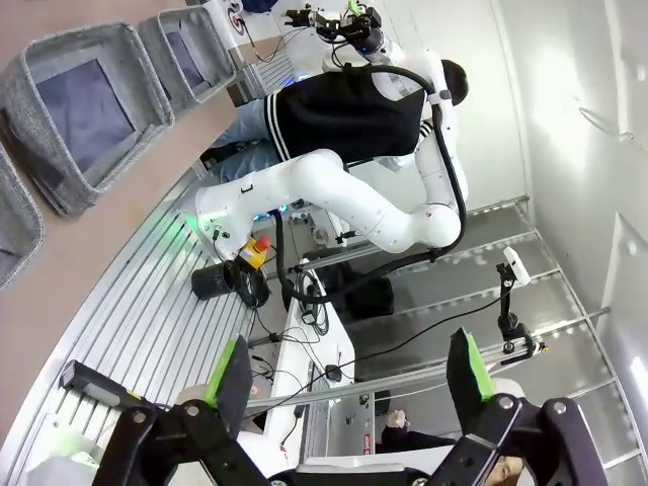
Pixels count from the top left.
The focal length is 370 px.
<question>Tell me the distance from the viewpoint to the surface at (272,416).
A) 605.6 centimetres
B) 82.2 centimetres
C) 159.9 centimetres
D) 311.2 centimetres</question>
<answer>B)</answer>
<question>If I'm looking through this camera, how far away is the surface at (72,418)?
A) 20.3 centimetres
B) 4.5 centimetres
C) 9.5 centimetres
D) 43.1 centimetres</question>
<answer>D)</answer>
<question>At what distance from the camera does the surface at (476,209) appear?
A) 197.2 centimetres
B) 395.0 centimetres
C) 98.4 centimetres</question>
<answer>B)</answer>
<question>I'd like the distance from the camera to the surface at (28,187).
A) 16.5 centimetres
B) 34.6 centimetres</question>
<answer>B)</answer>
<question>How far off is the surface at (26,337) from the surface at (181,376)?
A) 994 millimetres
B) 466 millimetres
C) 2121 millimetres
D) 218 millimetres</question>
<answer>B)</answer>
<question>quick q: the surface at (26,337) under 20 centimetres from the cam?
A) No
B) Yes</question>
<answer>A)</answer>
